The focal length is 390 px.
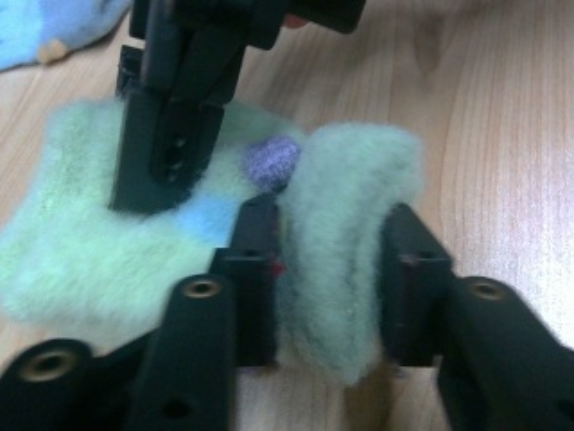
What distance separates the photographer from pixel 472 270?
11.0 cm

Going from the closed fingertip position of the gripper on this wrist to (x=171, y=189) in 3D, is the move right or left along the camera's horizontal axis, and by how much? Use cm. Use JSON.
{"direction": "left", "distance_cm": 3.7}

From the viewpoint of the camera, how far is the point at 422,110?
0.463 ft

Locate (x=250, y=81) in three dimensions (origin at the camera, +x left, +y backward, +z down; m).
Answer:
(0.016, -0.172, -0.059)

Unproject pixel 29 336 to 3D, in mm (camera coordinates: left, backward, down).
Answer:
(91, -136, 43)

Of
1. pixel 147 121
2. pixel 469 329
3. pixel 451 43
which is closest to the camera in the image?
pixel 469 329

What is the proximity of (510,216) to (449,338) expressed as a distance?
0.205 ft

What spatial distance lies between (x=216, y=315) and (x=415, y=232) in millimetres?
44

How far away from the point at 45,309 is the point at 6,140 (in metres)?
0.156

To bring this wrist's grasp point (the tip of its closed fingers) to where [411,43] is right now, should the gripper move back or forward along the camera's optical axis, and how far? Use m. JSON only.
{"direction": "forward", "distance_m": 0.045}

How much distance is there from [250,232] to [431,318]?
40 millimetres

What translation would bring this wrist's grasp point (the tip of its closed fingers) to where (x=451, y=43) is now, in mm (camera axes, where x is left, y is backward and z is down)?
(-56, -40, -75)

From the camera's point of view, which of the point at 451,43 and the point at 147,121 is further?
the point at 451,43

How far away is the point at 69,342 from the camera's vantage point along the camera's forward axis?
6.1cm

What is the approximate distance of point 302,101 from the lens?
0.519 ft

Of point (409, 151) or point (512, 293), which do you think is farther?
point (409, 151)

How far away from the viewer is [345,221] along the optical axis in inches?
3.39

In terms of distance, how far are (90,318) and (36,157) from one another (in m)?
0.136

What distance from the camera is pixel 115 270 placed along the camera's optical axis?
0.086m

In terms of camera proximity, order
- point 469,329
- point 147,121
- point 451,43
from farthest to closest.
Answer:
point 451,43
point 147,121
point 469,329

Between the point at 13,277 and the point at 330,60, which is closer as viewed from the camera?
the point at 13,277

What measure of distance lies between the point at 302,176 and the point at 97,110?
2.37 inches

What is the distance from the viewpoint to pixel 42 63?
226 mm

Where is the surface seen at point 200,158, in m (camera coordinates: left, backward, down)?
(0.021, -0.093, -0.014)

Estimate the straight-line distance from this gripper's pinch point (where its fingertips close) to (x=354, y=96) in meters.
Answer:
0.069

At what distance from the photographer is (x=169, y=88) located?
0.080 meters

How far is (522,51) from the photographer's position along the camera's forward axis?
0.143m
